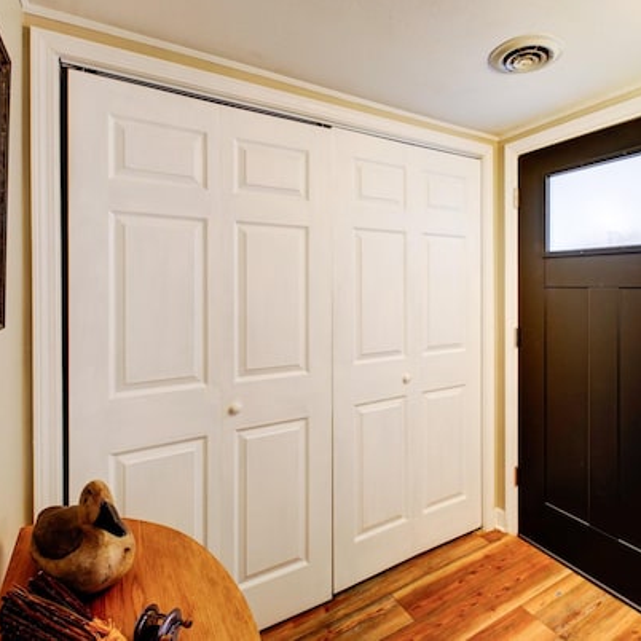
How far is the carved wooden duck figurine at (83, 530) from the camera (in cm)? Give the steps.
Endpoints: (52, 506), (99, 593)
Real size ≈ 18.8 cm
Size in pixels = √((99 - 52)² + (593 - 506)²) = 99 px
Focal length ≈ 420 px
Distance from the camera = focal length · real size / size in pixels = 420 · 18.8 / 99 = 79.8 cm
